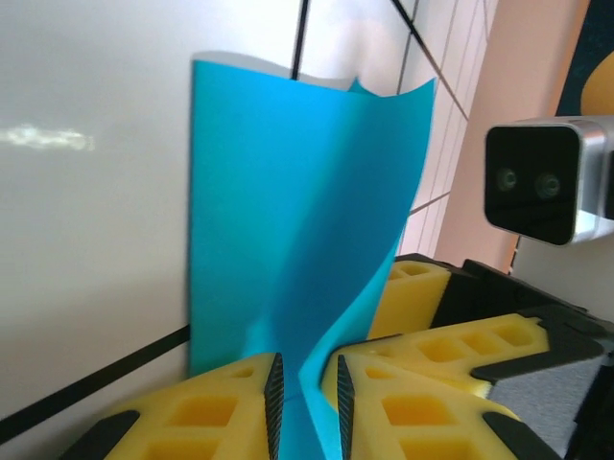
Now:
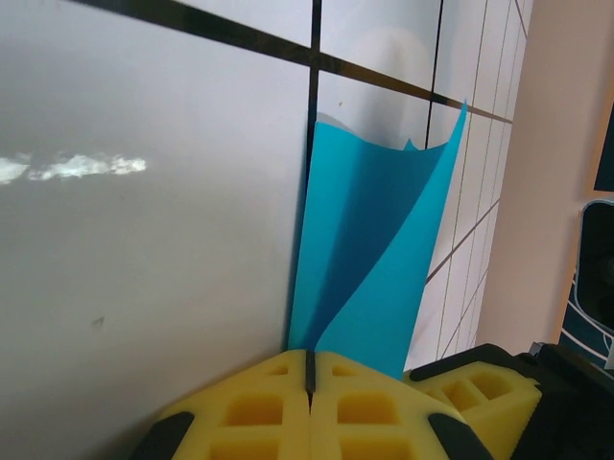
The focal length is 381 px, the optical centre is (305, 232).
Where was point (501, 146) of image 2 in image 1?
[457, 136]
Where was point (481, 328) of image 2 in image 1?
hidden
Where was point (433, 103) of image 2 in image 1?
[411, 37]
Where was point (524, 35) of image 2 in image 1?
[485, 38]
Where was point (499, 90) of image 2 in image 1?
[462, 74]
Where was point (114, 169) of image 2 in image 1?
out of view
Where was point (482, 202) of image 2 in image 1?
[436, 182]
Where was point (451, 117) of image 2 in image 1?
[423, 66]
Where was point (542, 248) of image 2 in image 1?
[483, 244]
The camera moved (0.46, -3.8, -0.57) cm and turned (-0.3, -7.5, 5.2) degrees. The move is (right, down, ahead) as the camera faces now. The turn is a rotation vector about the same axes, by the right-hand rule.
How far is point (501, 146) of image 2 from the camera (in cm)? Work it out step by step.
Same point in image 1: (457, 136)
Lens distortion: small
With the camera's turn undone = (457, 136) rotated by (0.3, 7.5, -5.2) degrees = (508, 111)
Disparity in y = 111 - 146 = -35 px
Pixels from centre = 111 - 232 = -121 px
Depth = (focal length × move down - pixels from centre × move ahead) / disparity = (381 × (-3.8) - (-121) × (-0.57)) / (-35) = (-1447.8 - 68.97) / (-35) = -1516.77 / (-35) = 43.3 cm
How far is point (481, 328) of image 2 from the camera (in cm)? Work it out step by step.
Same point in image 1: hidden, so can't triangulate
Estimated depth ≈ 63.3 cm
